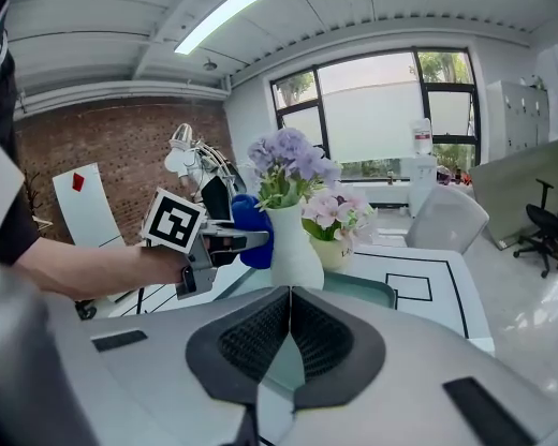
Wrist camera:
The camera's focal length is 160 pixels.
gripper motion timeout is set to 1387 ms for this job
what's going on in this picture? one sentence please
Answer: a gripper's-eye view of a bright room with a brick wall, where someone's arm with another gripper device reaches toward vases of flowers on a white table.
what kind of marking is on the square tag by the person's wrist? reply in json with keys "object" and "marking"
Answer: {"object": "square tag", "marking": "black and white blocky fiducial pattern"}
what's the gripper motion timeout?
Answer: 1387 ms
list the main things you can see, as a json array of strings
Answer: ["purple flowers", "pink flowers", "white vase", "yellowish flower pot", "green tray", "white table", "white chair", "black office chair", "windows", "brick wall", "person's arm", "gripper"]
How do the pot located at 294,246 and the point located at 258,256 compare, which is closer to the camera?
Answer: The nearer one is the pot.
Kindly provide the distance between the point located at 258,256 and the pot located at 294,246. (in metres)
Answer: Just about 0.08 meters.
